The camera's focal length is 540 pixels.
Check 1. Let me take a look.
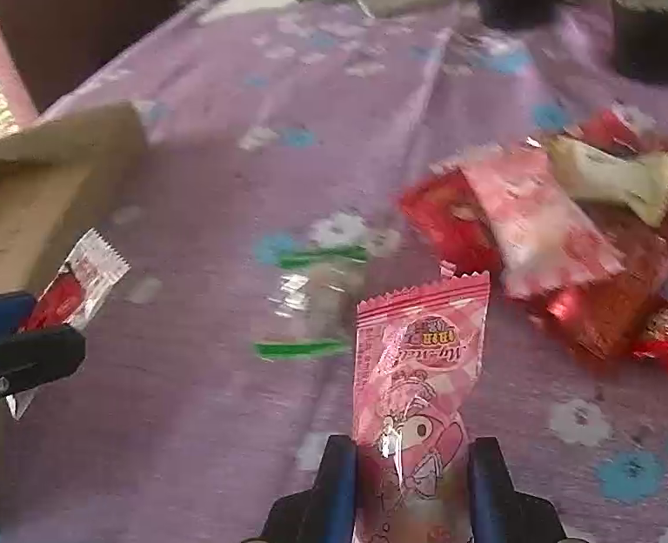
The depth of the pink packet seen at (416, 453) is 11.3 cm.
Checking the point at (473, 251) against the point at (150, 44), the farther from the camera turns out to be the point at (150, 44).
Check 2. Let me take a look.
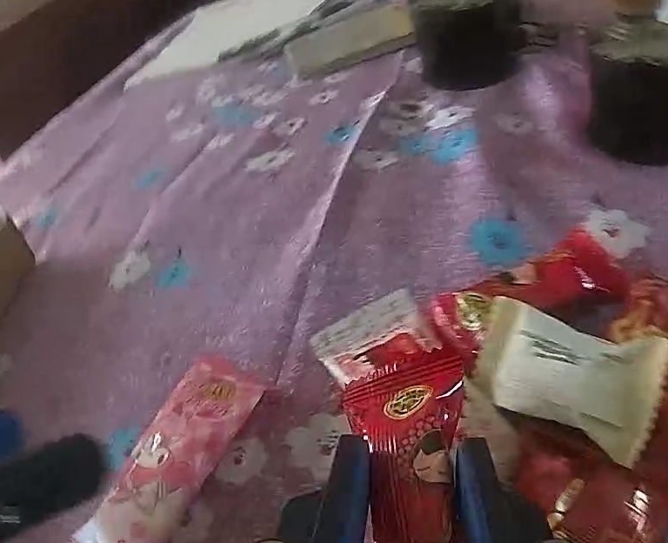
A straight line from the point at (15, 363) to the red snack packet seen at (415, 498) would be 23.5 cm long.
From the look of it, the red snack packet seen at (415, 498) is 10.8 cm from the camera.
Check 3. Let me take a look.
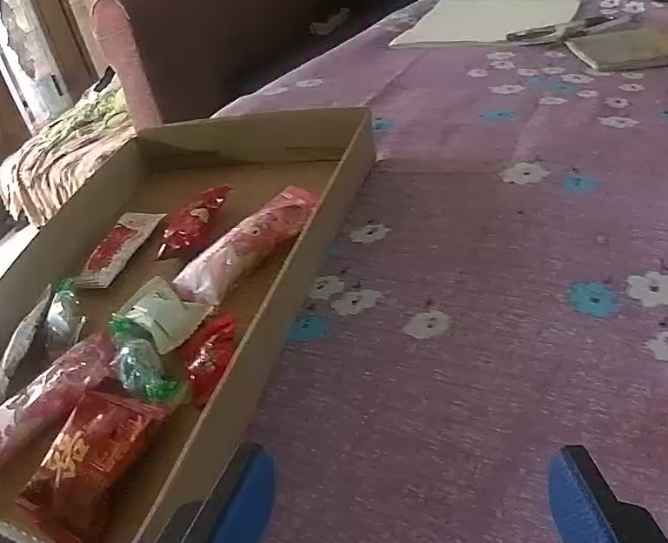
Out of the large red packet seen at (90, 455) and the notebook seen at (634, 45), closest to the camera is the large red packet.
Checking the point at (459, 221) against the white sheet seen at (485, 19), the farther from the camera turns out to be the white sheet seen at (485, 19).
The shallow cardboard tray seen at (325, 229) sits 27.6 cm from the camera.
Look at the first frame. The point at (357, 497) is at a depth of 11.3 cm.
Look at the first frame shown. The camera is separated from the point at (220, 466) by 19.0 cm.
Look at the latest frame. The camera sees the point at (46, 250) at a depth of 33.4 cm.
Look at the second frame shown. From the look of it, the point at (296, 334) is 20.1 cm from the camera.
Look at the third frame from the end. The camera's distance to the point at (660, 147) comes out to 21.2 cm.
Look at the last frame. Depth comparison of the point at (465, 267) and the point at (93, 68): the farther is the point at (93, 68).
